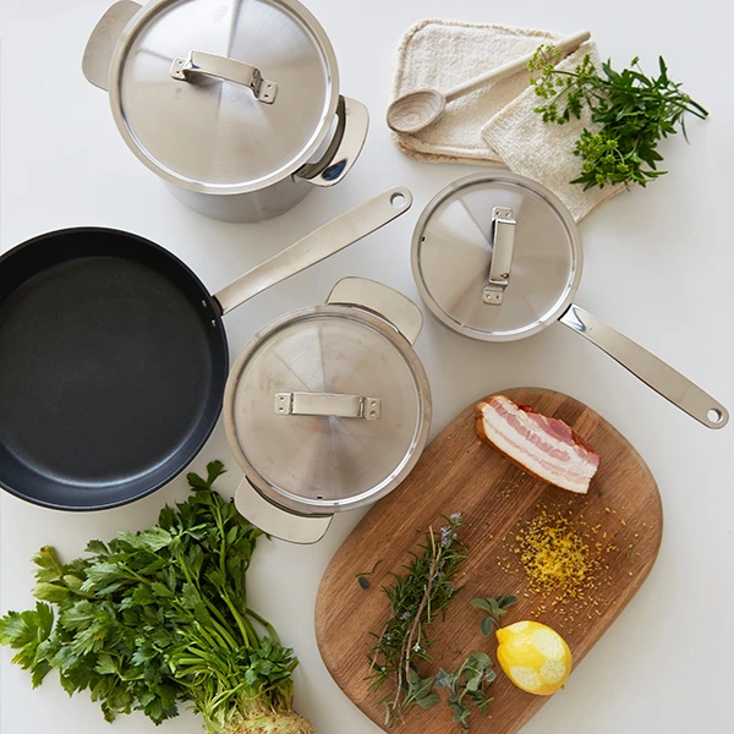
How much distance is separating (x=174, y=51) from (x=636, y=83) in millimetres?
697

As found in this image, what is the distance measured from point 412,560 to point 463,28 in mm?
797

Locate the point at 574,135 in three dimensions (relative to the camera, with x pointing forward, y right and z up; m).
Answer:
(1.10, 0.31, 0.35)

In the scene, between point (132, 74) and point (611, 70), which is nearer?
point (132, 74)

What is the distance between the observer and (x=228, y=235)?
111cm

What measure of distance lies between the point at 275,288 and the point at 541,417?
0.43m

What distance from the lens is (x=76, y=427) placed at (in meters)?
1.07

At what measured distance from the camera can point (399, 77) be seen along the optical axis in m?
1.11

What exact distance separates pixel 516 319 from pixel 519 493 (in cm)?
26

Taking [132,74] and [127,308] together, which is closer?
[132,74]

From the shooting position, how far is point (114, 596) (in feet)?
3.47

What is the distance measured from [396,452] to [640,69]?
706 millimetres

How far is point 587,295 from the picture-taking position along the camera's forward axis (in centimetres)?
113

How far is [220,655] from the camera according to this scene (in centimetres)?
102

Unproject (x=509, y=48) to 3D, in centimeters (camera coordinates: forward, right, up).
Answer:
(111, 22, 48)

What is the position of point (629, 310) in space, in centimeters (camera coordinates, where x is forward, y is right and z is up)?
(113, 40, 9)

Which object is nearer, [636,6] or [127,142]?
[127,142]

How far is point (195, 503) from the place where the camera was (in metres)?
1.07

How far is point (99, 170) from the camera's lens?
1122 millimetres

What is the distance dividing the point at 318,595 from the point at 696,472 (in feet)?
1.98

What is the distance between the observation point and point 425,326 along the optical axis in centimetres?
111
